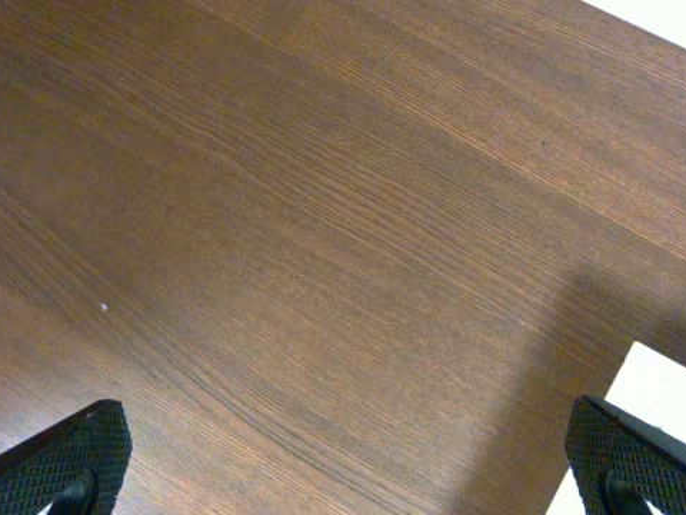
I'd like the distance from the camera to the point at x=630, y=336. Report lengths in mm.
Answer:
332 millimetres
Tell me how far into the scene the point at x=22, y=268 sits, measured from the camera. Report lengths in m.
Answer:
0.377 metres
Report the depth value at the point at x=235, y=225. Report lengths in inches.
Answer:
14.4 inches
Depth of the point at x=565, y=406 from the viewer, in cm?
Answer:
33.1 centimetres
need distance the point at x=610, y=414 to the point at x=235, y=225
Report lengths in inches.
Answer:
12.6 inches
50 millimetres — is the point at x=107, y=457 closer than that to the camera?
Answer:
no
